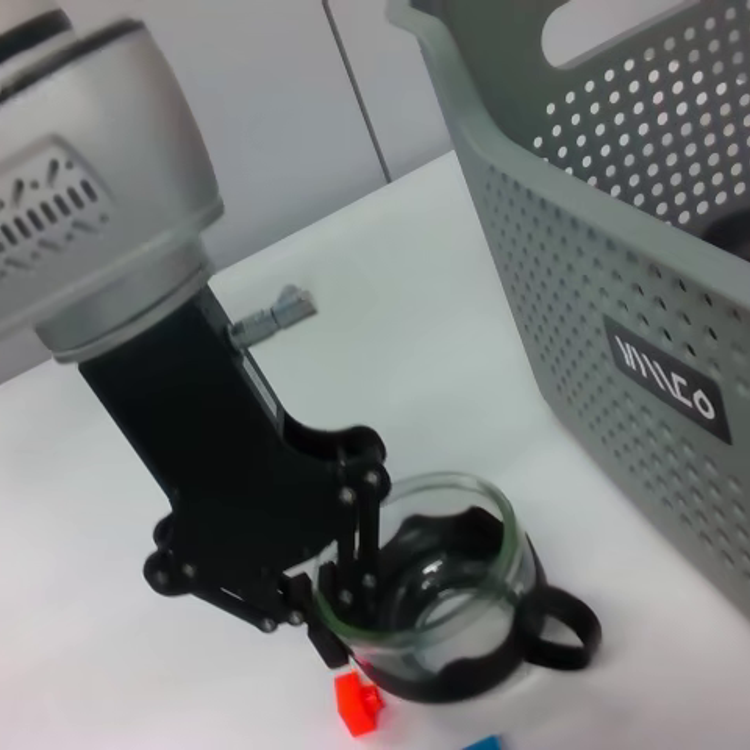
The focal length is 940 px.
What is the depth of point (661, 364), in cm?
27.2
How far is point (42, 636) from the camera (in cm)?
45.3
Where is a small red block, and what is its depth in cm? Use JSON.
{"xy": [357, 702], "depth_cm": 33.3}
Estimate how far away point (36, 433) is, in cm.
61.8
